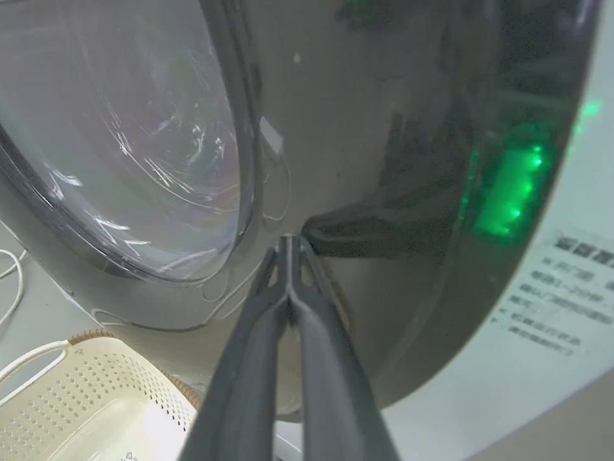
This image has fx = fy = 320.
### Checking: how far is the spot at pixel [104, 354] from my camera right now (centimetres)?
42.3

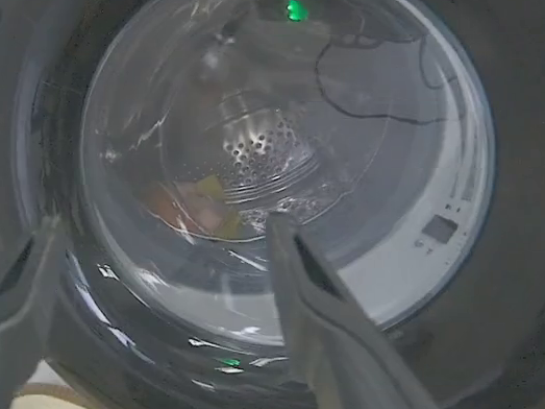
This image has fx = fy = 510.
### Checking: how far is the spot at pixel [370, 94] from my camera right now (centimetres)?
46.0

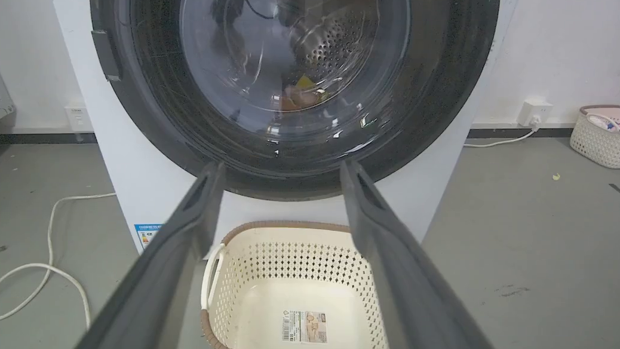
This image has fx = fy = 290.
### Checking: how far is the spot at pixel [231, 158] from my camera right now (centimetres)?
44.4

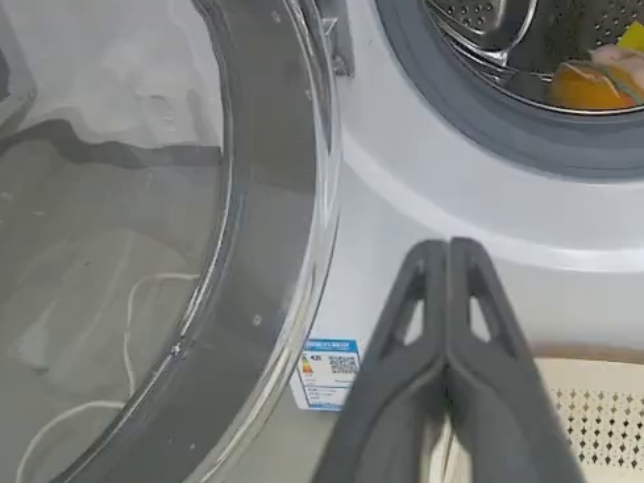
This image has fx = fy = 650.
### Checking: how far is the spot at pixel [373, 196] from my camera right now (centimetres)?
51.2

